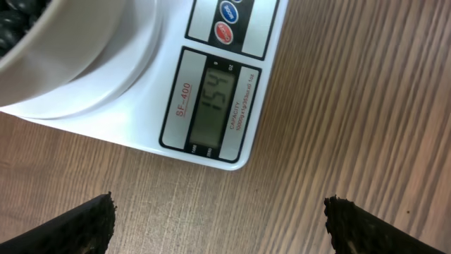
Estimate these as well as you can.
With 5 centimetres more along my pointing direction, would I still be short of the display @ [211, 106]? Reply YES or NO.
YES
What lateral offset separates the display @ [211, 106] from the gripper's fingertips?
left: 1.0 centimetres
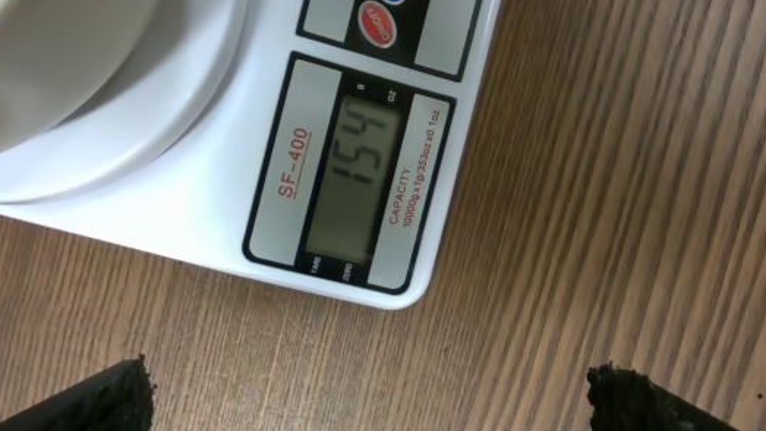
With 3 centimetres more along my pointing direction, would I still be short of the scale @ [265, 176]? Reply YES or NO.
YES
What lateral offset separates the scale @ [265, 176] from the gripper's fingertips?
left: 3.7 centimetres
